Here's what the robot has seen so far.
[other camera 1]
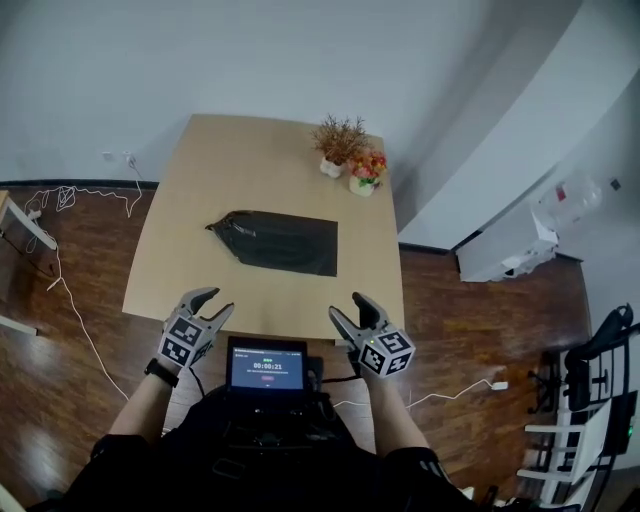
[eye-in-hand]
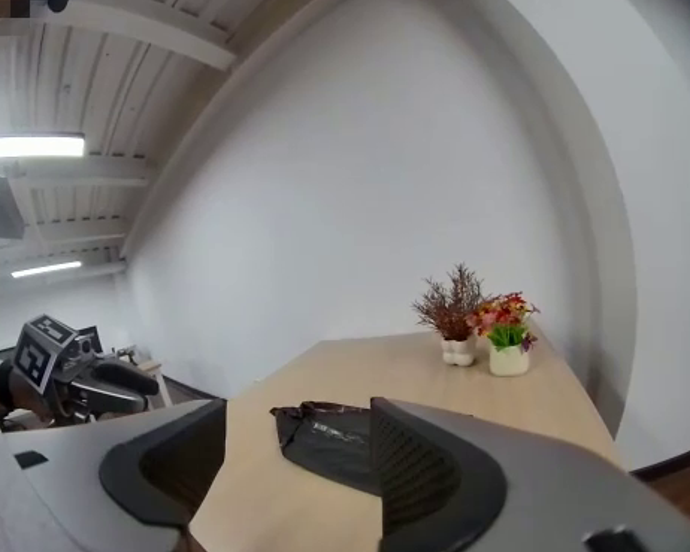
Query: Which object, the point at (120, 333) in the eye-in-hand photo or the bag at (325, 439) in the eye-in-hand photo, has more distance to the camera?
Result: The point at (120, 333) in the eye-in-hand photo.
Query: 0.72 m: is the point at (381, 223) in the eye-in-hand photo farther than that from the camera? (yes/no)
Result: Yes.
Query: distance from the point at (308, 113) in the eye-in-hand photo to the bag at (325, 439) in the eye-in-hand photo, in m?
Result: 1.48 m.
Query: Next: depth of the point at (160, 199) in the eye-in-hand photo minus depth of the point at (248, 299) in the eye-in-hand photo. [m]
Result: 0.42 m.
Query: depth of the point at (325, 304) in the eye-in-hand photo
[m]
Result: 1.28 m.
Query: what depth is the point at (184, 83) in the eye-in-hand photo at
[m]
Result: 1.24 m.
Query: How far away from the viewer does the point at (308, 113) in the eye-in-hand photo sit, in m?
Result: 1.13 m.
